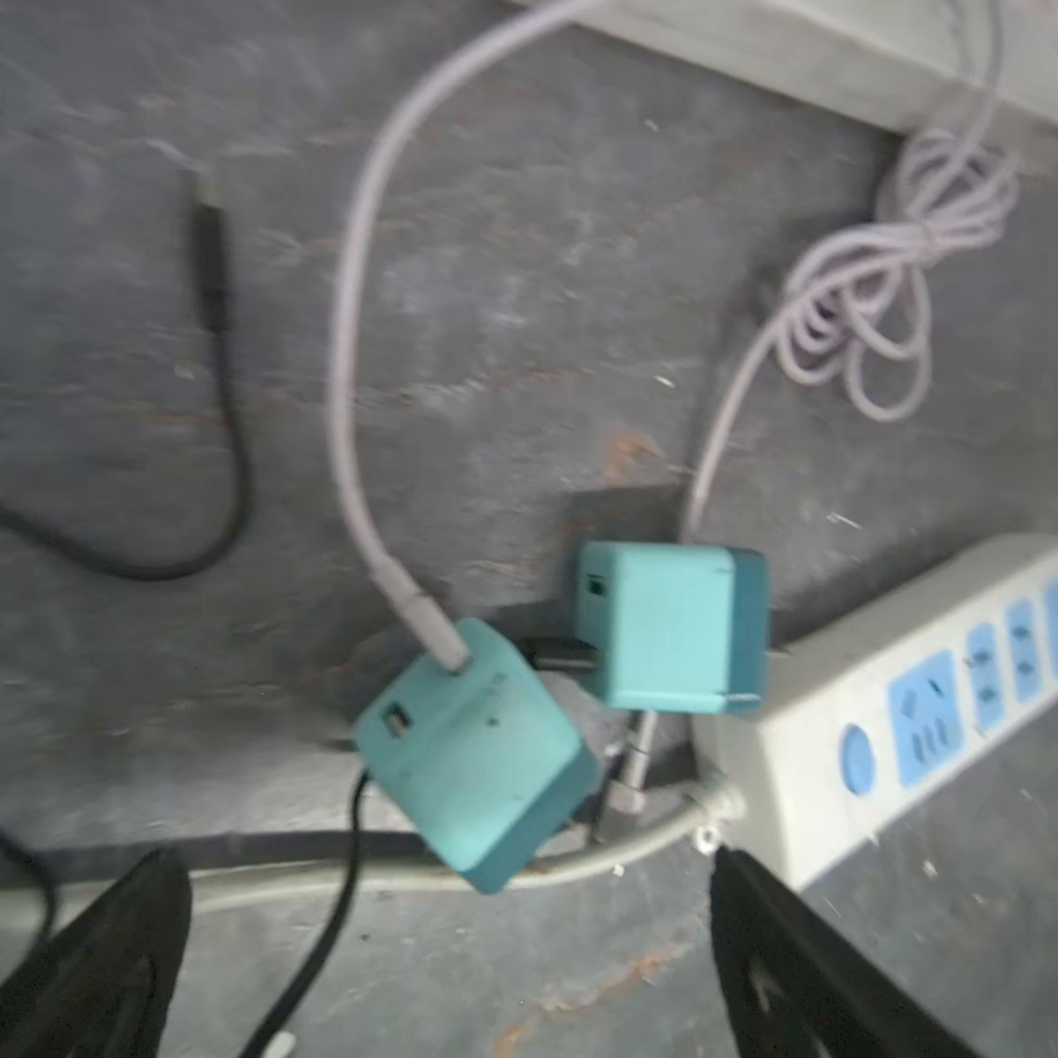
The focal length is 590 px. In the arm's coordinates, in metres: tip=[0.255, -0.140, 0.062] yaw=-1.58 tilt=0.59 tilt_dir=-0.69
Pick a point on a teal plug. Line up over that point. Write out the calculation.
Teal plug: pixel (474, 761)
Going straight down, the gripper lands at: (377, 784)
Gap right in the image ≈ 0.020 m
Gap up in the image ≈ 0.004 m
Image right, in the arm's axes = (cos(yaw), sin(yaw)) = (cos(-1.58), sin(-1.58)) = (-0.009, -1.000)
Image up, in the arm's axes = (-sin(yaw), cos(yaw)) = (1.000, -0.009)
Move = gap right · image right + gap up · image up = 0.020 · (-0.009, -1.000) + 0.004 · (1.000, -0.009) = (0.004, -0.020) m
Goal = tip + move = (0.255, -0.140) + (0.004, -0.020) = (0.259, -0.160) m
Length of the move = √(0.004² + (-0.020)²) = 0.02040 m
Already lined up (within 0.02 m)? 0.02040 ≥ 0.02, so no
